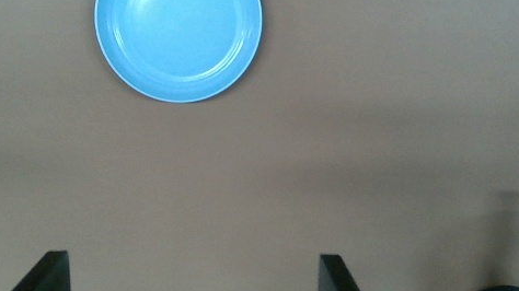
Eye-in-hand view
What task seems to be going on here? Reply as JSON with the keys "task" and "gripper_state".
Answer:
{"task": "unclear, perhaps tabletop pick-and-place", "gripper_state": "open and empty"}
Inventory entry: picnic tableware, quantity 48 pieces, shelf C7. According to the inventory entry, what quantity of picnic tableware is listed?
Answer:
48 pieces
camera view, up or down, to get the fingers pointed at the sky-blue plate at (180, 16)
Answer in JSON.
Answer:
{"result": "up"}
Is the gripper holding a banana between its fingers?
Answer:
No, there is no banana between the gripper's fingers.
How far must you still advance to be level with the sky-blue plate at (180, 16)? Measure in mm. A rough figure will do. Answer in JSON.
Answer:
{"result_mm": 376}
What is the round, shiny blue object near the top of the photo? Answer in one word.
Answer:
Plate
